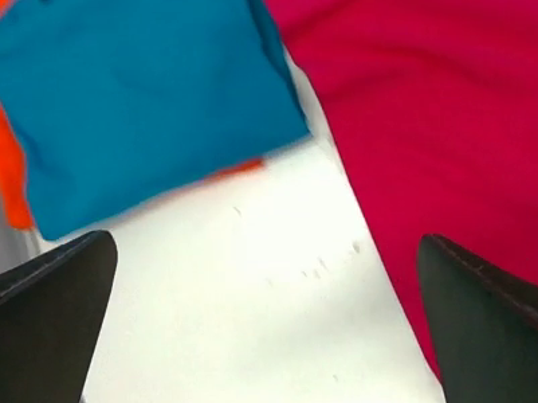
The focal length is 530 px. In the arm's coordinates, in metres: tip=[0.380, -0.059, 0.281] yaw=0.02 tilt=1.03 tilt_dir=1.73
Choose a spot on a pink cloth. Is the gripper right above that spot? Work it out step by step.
Pink cloth: pixel (499, 27)
Where the gripper would land: (360, 247)
Offset right in the picture ~ 0.106 m
Offset up in the picture ~ 0.158 m
Picture right, in the arm's axes = (cos(yaw), sin(yaw)) = (cos(0.02), sin(0.02)) = (1.000, 0.020)
Picture up, in the arm's axes = (-sin(yaw), cos(yaw)) = (-0.020, 1.000)
Move = offset right * picture right + offset up * picture up = 0.106 * (1.000, 0.020) + 0.158 * (-0.020, 1.000) = (0.103, 0.160) m
New position = tip + move = (0.380, -0.059) + (0.103, 0.160) = (0.483, 0.101) m
Distance to move = sqrt(0.103**2 + 0.160**2) = 0.190 m
Lined up (within 0.02 m)? 0.190 >= 0.02, so no
